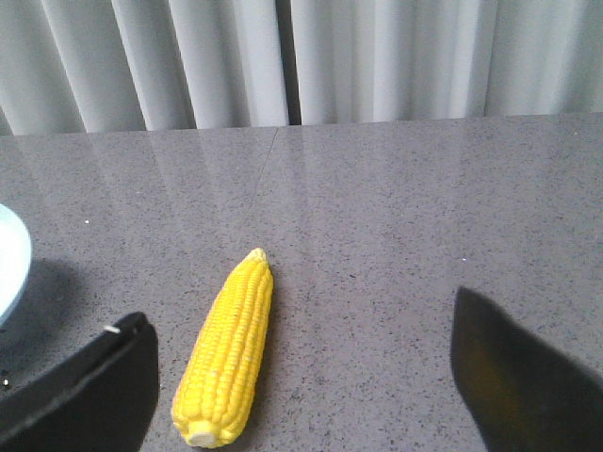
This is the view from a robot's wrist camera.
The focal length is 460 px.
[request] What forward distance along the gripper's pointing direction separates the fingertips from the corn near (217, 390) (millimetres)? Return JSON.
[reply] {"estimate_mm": 134}
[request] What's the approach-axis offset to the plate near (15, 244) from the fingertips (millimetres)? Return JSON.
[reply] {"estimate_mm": 253}
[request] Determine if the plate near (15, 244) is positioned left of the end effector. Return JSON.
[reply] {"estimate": true}
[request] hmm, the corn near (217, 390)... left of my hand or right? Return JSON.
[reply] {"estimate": "left"}
